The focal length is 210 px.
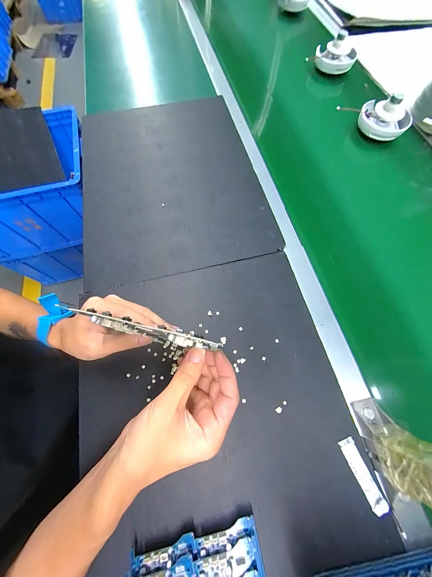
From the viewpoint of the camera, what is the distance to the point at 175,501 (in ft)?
0.850

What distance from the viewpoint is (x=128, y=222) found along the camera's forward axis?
0.398 meters

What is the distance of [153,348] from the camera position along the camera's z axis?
1.041 ft

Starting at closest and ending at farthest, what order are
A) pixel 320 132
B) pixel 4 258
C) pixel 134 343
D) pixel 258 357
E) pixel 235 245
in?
pixel 134 343 → pixel 258 357 → pixel 235 245 → pixel 320 132 → pixel 4 258

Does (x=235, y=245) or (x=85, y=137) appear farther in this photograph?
(x=85, y=137)

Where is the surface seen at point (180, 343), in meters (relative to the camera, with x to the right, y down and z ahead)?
(-0.030, 0.046, 0.176)

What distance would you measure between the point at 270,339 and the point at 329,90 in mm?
825

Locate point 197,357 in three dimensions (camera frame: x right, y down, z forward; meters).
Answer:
(-0.017, 0.063, 0.189)

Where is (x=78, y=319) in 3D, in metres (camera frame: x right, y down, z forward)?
(-0.153, 0.035, 0.231)

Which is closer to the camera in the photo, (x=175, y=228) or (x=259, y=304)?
(x=259, y=304)

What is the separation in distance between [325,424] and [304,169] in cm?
87.8

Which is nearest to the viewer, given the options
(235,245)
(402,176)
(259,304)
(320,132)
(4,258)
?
(259,304)

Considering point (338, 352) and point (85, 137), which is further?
point (85, 137)

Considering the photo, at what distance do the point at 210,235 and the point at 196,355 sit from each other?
0.261 m

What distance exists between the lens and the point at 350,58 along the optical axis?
56.2cm

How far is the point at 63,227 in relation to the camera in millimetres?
838

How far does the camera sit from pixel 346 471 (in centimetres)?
26.1

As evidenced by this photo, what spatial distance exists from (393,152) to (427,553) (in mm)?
796

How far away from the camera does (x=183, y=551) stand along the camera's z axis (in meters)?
0.227

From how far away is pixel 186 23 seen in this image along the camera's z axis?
0.898 metres

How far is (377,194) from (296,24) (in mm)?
746

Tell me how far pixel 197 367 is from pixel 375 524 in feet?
0.972

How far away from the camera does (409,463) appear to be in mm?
208
